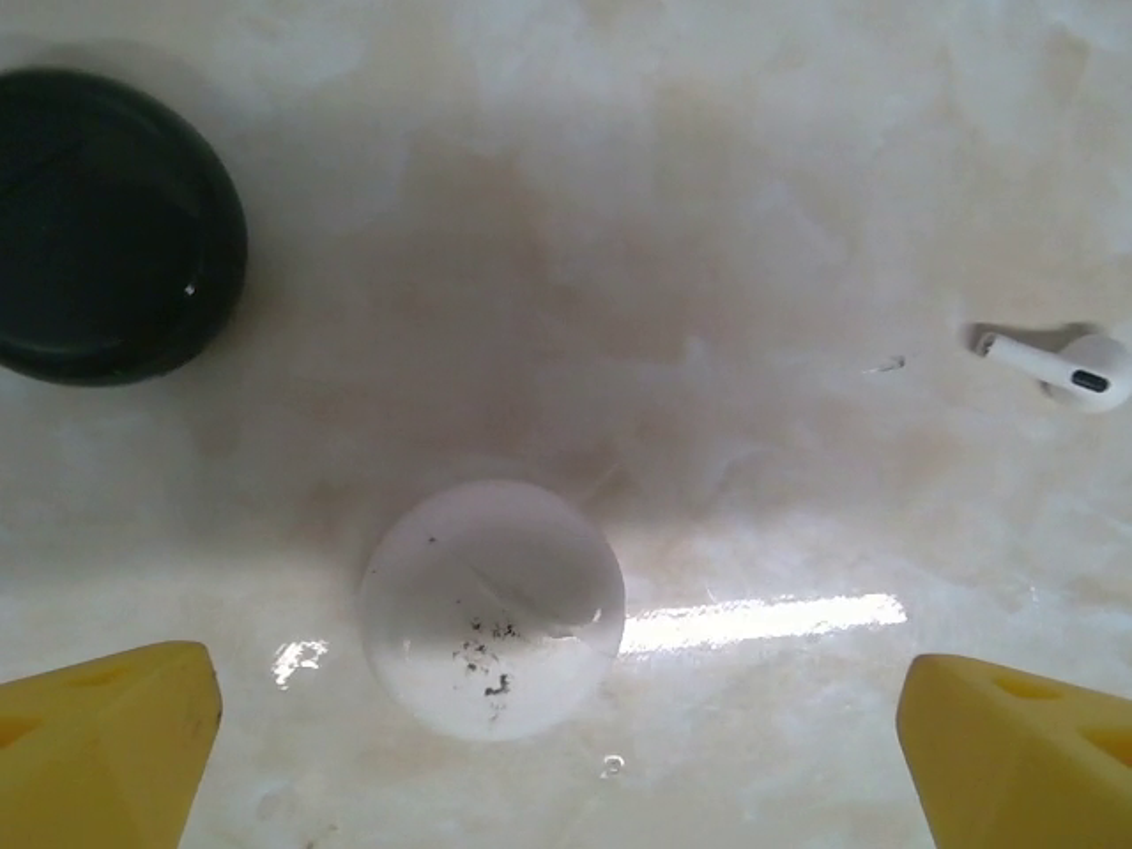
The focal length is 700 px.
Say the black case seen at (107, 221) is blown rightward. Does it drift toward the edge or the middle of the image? the middle
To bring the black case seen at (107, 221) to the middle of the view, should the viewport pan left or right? left
